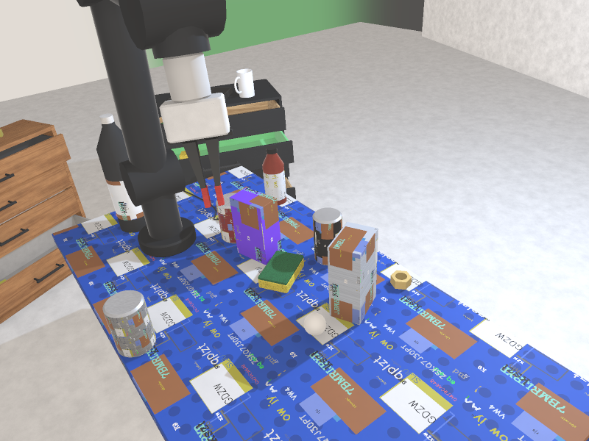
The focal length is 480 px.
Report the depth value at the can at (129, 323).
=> 3 feet
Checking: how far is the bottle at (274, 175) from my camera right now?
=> 4 feet
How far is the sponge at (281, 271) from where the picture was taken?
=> 3 feet
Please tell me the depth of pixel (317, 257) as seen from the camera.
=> 4 feet
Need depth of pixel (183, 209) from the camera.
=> 4 feet
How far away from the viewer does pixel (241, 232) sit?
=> 4 feet
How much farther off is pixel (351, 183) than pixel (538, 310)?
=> 3 feet
